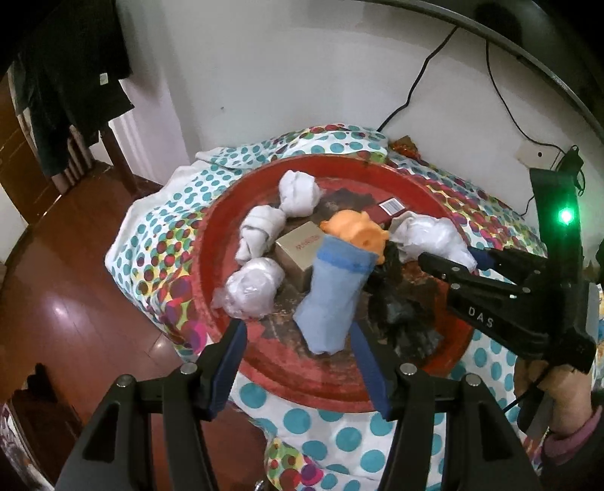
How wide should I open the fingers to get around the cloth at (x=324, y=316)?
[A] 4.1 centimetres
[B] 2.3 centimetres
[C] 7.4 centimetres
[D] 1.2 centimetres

A

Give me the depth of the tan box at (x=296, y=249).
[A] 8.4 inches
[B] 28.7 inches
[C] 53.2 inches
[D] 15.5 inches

A

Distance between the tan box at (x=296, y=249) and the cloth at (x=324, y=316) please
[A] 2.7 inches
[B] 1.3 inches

A

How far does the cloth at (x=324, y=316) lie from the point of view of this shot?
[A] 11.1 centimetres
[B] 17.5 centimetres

B

